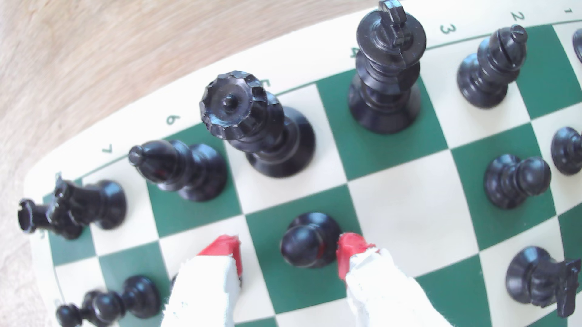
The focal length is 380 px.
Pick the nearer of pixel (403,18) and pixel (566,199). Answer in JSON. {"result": "pixel (403,18)"}
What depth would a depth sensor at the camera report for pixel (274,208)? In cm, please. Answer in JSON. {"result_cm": 12.6}
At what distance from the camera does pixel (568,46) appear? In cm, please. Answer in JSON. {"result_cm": 11.3}
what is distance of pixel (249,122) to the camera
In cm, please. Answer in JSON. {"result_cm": 7.8}
